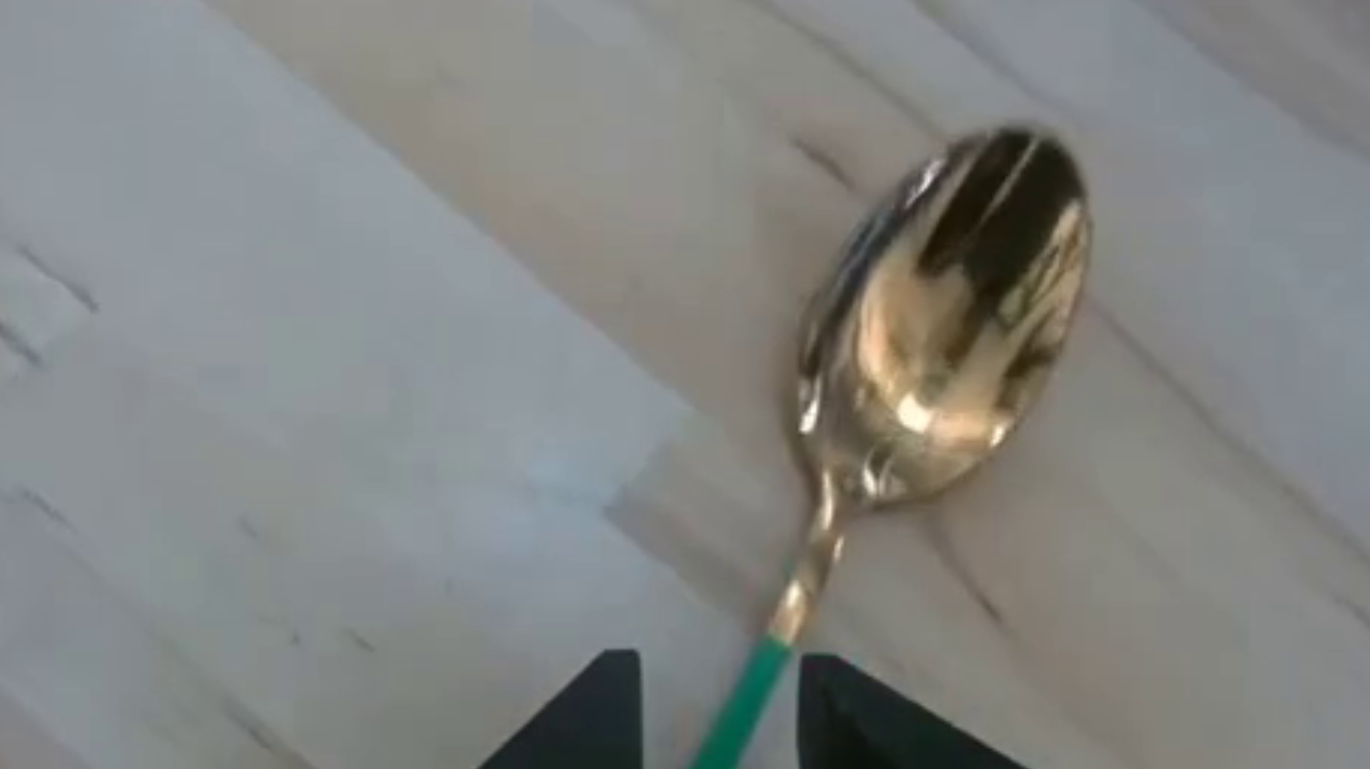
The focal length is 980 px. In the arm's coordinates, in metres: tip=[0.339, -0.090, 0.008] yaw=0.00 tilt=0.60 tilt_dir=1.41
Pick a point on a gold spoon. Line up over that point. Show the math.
Gold spoon: pixel (928, 294)
Where the gripper would land: (690, 703)
Error right in the picture ≈ 0.030 m
Error up in the picture ≈ 0.054 m
Picture right, in the arm's axes = (cos(yaw), sin(yaw)) = (cos(0.00), sin(0.00)) = (1.000, 0.000)
Picture up, in the arm's axes = (-sin(yaw), cos(yaw)) = (0.000, 1.000)
Move = error right · picture right + error up · picture up = 0.030 · (1.000, 0.000) + 0.054 · (0.000, 1.000) = (0.030, 0.054) m
New position = tip + move = (0.339, -0.090) + (0.030, 0.054) = (0.369, -0.036) m
Length of the move = √(0.030² + 0.054²) = 0.062 m
Lined up already (within 0.02 m)? 0.062 ≥ 0.02, so no
